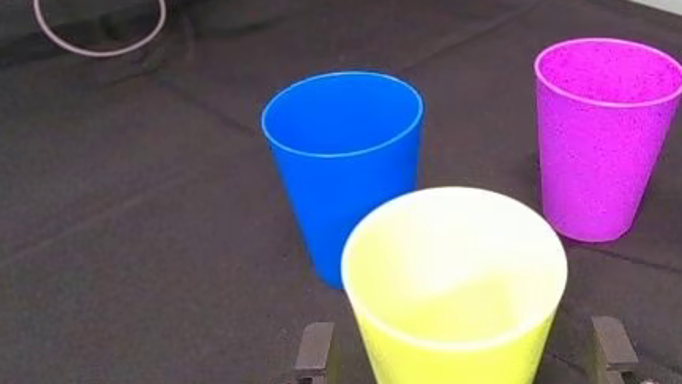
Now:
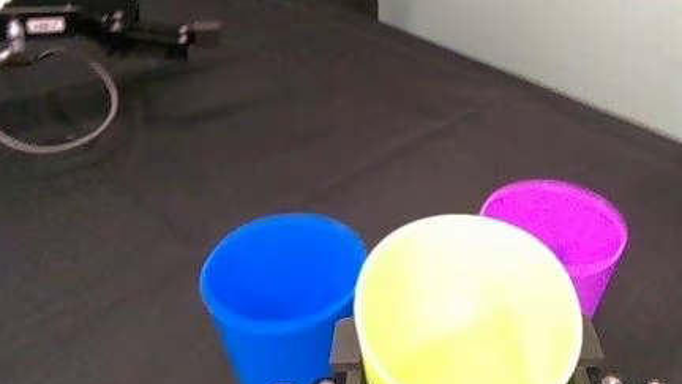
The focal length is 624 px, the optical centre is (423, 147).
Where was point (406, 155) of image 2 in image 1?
[453, 53]
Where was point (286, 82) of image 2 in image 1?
out of view
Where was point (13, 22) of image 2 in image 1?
out of view
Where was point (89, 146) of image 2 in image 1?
[142, 55]
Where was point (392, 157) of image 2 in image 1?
[439, 55]
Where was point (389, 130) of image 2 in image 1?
[434, 33]
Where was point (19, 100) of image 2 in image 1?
[74, 23]
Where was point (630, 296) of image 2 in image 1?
out of view
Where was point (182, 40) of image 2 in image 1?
out of view
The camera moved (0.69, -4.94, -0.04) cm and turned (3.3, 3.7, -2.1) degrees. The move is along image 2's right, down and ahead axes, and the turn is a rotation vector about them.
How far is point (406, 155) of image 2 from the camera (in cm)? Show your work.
Match in image 1: (453, 53)
Lens distortion: small
With the camera's turn undone = (453, 53) rotated by (-3.3, -3.7, 2.1) degrees = (415, 90)
Disparity in y = 90 - 155 = -65 px
Pixels from centre = 90 - 147 = -57 px
Depth = (focal length · move down - pixels from centre · move ahead) / disparity = (624 · (-4.94) - (-57) · (-0.04)) / (-65) = (-3082.56 - 2.28) / (-65) = -3084.84 / (-65) = 47.5 cm
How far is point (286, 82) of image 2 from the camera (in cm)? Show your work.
Match in image 1: out of view, so can't triangulate
Estimated depth ≈ 57.0 cm
